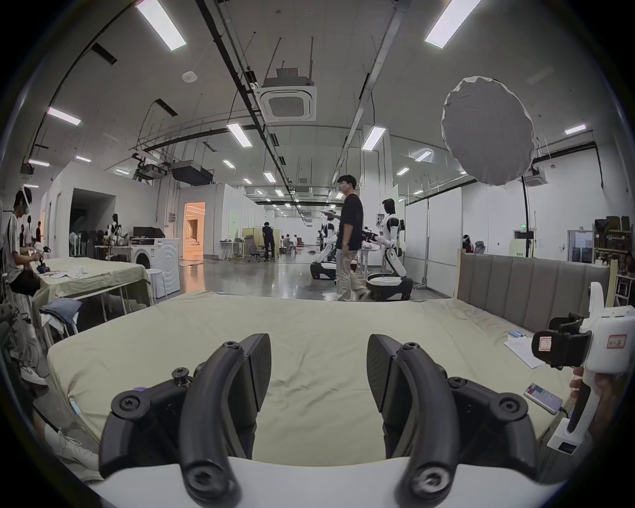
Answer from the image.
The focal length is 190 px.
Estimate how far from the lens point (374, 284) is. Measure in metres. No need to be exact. It's 2.69 metres away.
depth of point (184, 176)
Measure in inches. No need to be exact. Its depth is about 218 inches.
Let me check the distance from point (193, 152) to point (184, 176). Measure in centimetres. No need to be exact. Close to 161 centimetres.
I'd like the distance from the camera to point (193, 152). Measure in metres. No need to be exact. It's 6.18 metres away.
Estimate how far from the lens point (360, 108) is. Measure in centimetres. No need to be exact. 373 centimetres.
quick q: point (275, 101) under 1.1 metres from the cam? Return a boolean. false
